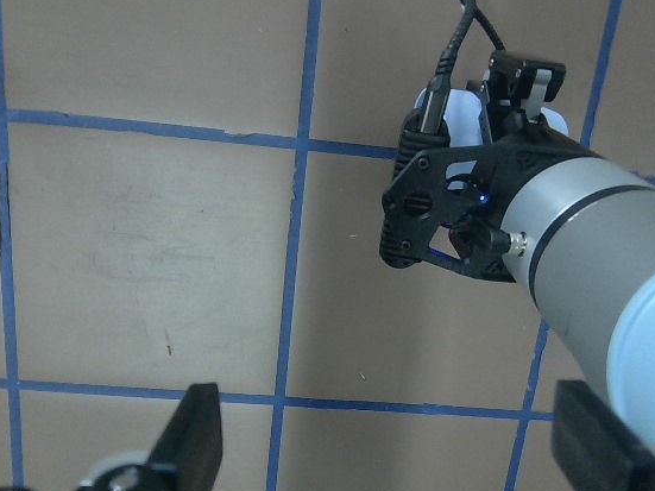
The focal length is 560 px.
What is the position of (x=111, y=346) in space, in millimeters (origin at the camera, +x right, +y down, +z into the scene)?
(-193, 90, 500)

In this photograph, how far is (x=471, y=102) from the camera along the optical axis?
0.357 meters

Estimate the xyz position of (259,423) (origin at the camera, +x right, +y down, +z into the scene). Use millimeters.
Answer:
(-64, 169, 525)

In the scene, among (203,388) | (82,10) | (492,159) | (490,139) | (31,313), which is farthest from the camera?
(31,313)

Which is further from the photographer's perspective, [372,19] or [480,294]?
[480,294]

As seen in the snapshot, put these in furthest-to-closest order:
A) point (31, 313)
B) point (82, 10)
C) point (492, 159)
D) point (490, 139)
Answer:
point (31, 313) → point (82, 10) → point (490, 139) → point (492, 159)

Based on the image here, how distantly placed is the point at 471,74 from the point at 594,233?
269 millimetres

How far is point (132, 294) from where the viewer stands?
1.601 ft

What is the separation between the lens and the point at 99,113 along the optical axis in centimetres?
44.8

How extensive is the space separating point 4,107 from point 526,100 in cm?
39.0

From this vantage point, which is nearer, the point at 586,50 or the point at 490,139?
the point at 490,139

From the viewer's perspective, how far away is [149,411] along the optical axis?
1.699 feet

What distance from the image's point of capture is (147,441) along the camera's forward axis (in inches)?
20.71

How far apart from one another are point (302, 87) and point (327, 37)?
1.68 inches

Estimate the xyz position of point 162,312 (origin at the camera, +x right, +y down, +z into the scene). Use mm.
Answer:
(-145, 59, 493)

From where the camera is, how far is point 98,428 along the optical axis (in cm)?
52.1

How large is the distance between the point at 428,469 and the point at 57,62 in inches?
19.23

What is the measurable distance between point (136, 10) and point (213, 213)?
0.165 m

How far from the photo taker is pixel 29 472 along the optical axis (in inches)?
20.87

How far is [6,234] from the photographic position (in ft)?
1.546

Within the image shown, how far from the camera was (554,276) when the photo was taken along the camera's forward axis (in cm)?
22.3

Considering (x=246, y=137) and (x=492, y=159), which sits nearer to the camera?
(x=492, y=159)

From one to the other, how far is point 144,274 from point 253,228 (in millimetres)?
103
